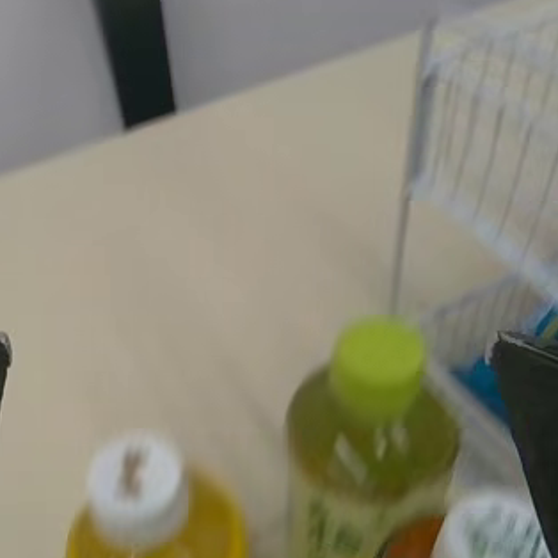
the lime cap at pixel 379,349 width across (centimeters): 3.0
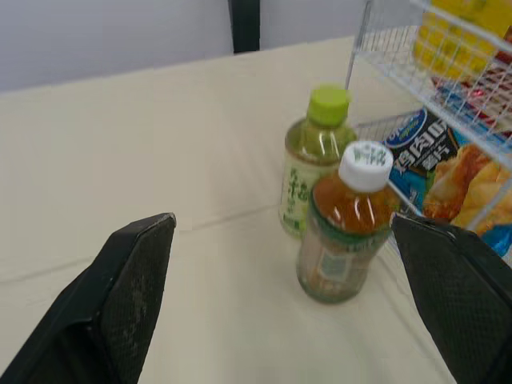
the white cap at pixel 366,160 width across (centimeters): 2.9
